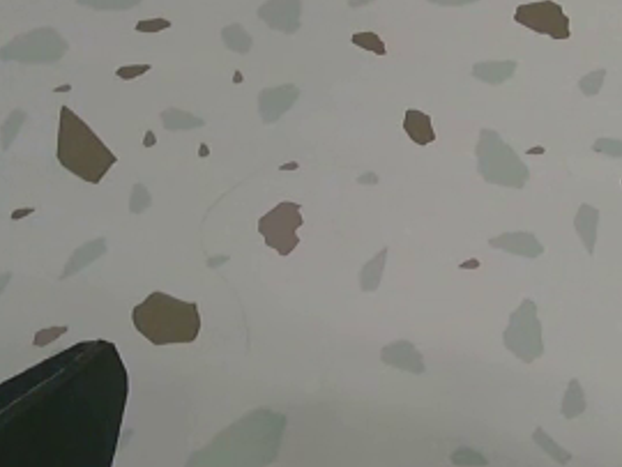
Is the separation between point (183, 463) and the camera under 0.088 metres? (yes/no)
no
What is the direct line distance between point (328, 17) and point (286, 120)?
0.044 metres
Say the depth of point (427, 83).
0.268 metres
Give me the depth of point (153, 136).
0.272 metres
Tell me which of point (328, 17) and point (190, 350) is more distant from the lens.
point (328, 17)
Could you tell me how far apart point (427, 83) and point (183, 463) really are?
0.129 metres
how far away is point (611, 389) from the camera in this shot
0.208 metres
